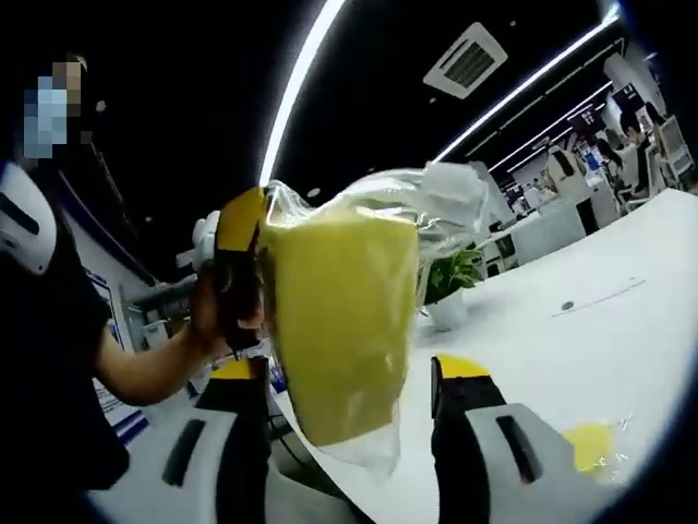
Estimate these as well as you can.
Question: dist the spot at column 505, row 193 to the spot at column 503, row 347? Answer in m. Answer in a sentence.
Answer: The segment joining the spot at column 505, row 193 and the spot at column 503, row 347 has a length of 5.743 m.

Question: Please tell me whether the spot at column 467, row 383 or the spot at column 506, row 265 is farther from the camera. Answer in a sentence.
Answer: When the spot at column 467, row 383 and the spot at column 506, row 265 are compared by camera distance, the farther is the spot at column 506, row 265.

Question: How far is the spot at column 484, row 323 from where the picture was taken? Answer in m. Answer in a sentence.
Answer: The estimated depth of the spot at column 484, row 323 from the camera is 0.628 m.

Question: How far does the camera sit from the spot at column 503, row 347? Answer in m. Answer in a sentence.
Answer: The distance from the camera to the spot at column 503, row 347 is 0.435 m.

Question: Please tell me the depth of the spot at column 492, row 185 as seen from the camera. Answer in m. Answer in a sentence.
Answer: The spot at column 492, row 185 lies at roughly 4.561 m from the camera.

